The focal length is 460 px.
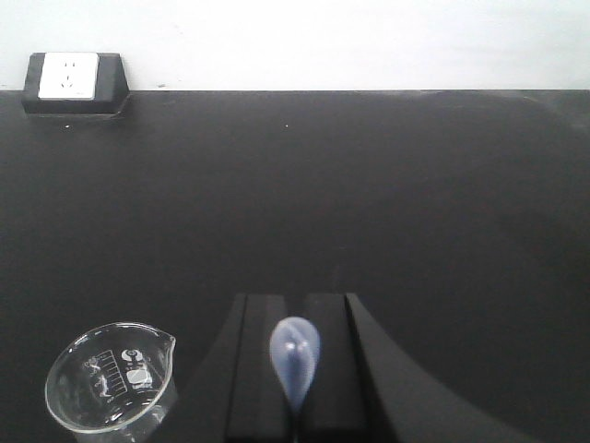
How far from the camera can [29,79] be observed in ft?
2.380

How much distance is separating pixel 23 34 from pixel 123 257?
1.554 ft

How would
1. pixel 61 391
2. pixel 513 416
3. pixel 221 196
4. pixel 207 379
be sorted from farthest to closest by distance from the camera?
1. pixel 221 196
2. pixel 513 416
3. pixel 61 391
4. pixel 207 379

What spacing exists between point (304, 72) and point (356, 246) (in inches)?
15.55

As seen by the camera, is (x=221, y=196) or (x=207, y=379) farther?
(x=221, y=196)

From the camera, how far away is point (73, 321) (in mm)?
430

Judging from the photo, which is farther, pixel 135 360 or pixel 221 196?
pixel 221 196

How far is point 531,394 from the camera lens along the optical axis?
1.248 feet

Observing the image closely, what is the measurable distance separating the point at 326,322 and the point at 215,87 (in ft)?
2.461

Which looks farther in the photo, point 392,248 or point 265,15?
point 265,15

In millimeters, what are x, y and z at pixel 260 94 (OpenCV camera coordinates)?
(-60, -195, 796)

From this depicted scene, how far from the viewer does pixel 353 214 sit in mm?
555

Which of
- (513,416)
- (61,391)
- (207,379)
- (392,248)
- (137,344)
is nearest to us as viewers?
(207,379)

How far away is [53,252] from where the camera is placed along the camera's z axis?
50.0cm

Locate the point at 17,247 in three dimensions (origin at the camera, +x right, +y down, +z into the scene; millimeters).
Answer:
(-304, 45, 504)

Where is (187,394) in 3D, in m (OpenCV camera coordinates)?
(-0.018, 0.032, 0.079)

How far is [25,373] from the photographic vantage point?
39.0 cm

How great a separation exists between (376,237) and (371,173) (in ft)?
0.410

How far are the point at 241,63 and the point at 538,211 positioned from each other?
50.9 centimetres

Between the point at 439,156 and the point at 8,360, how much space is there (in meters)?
0.560

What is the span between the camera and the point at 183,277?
0.474m

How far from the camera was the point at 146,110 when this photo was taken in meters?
0.747

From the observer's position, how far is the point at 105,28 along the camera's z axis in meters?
0.731
